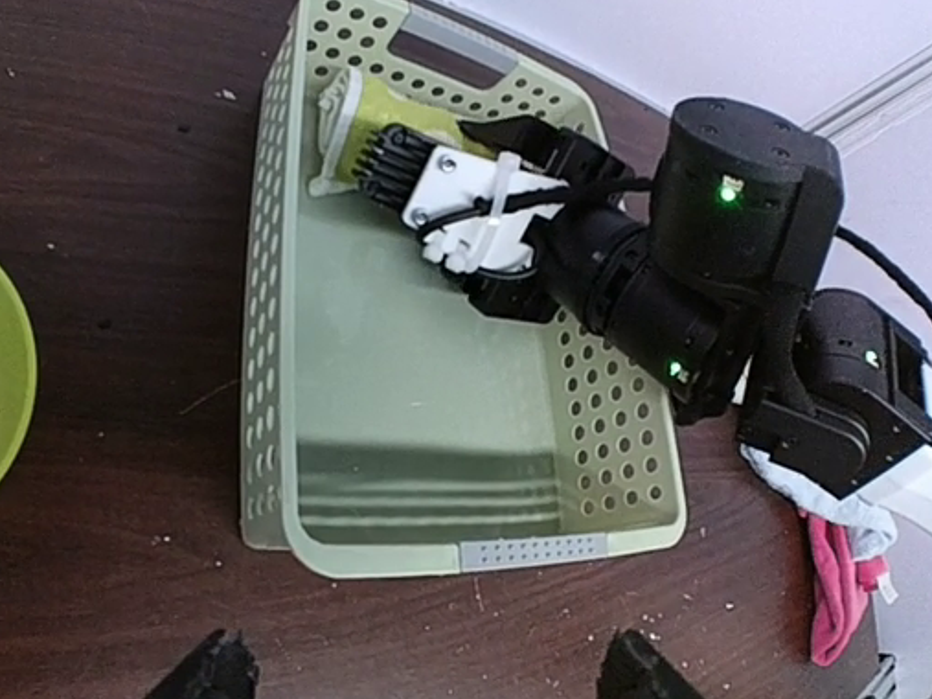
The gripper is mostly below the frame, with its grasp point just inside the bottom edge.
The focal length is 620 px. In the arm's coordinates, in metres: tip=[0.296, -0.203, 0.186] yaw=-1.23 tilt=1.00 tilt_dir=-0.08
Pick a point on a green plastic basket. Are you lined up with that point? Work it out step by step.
Green plastic basket: pixel (425, 436)
Going straight down, the gripper lands at: (198, 631)
Gap right in the picture ~ 0.108 m
Gap up in the picture ~ 0.105 m
Picture right, in the arm's axes = (cos(yaw), sin(yaw)) = (cos(-1.23), sin(-1.23)) = (0.334, -0.942)
Picture up, in the arm's axes = (-sin(yaw), cos(yaw)) = (0.942, 0.334)
Move = gap right * picture right + gap up * picture up = 0.108 * (0.334, -0.942) + 0.105 * (0.942, 0.334) = (0.135, -0.067) m
Goal = tip + move = (0.296, -0.203) + (0.135, -0.067) = (0.431, -0.270) m
Length of the move = sqrt(0.135**2 + (-0.067)**2) = 0.151 m
Lined up (within 0.02 m)? 0.151 >= 0.02, so no
